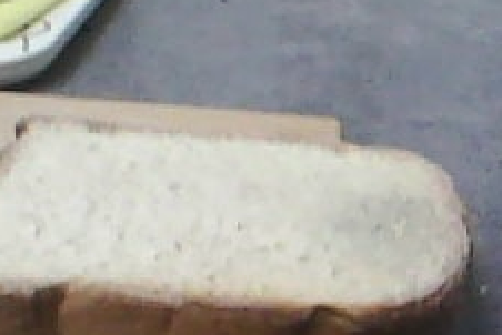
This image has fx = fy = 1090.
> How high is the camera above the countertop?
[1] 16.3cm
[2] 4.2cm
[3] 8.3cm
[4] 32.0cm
1
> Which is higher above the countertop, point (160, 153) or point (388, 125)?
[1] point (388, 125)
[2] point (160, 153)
2
